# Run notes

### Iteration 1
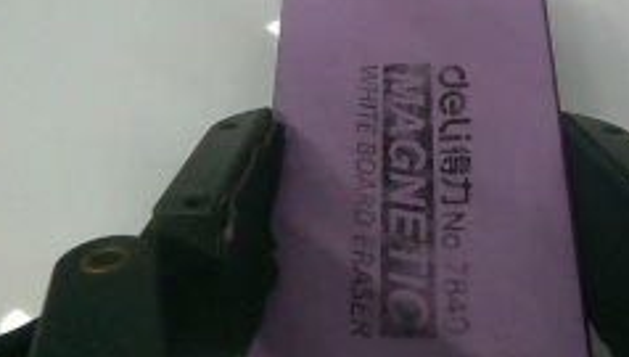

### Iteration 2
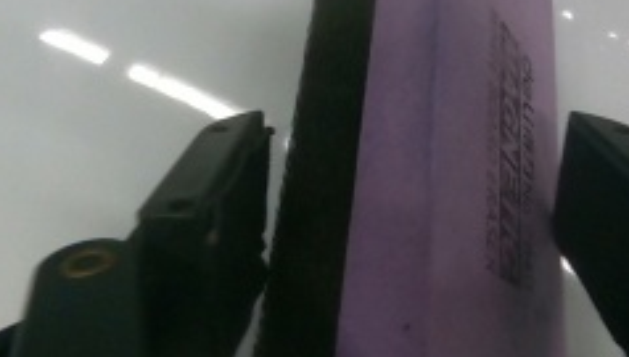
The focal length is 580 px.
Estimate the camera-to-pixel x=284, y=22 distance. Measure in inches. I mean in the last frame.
5.8 inches
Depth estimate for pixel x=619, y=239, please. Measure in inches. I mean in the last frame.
3.1 inches
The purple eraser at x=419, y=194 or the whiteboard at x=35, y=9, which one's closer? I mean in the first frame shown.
the purple eraser
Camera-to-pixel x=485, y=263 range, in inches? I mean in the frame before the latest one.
3.1 inches
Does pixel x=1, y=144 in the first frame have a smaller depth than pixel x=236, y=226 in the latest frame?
no
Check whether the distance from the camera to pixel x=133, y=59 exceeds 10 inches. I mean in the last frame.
no
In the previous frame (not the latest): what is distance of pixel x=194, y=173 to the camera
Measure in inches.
3.1 inches
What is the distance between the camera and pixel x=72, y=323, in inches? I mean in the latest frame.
2.3 inches
